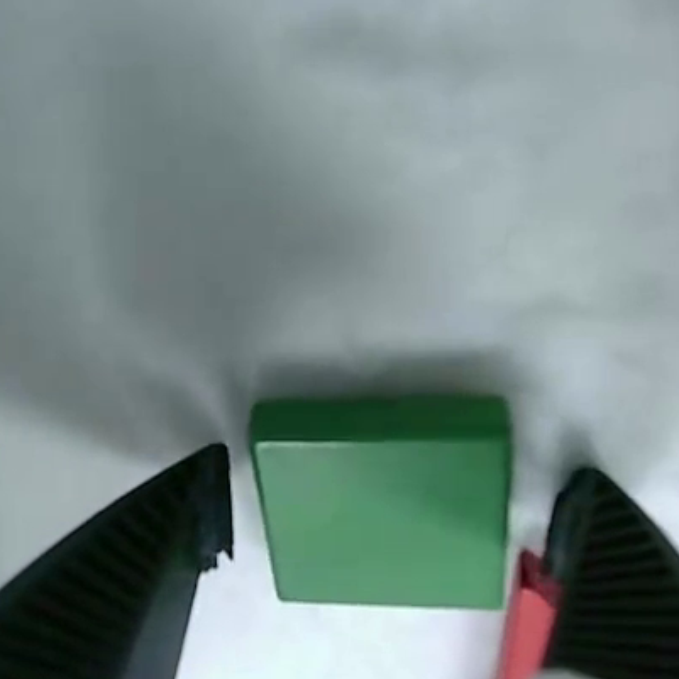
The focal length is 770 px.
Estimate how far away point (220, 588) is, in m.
0.148
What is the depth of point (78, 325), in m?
0.116
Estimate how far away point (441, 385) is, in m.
0.118
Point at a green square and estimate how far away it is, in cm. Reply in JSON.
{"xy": [381, 490], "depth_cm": 12.0}
